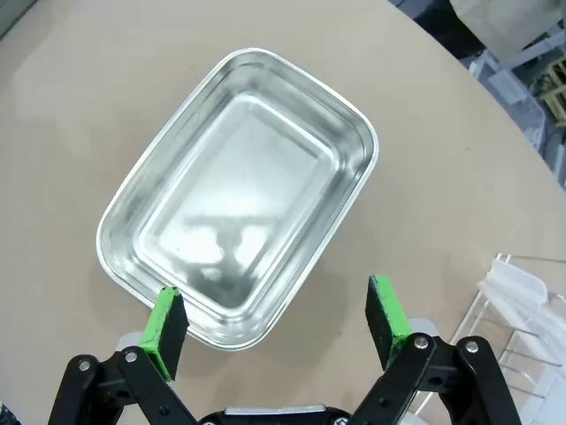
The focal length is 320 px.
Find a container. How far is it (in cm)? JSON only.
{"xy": [226, 212], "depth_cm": 24.8}
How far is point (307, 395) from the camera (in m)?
0.249
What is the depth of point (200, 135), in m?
0.247
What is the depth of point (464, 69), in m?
0.306
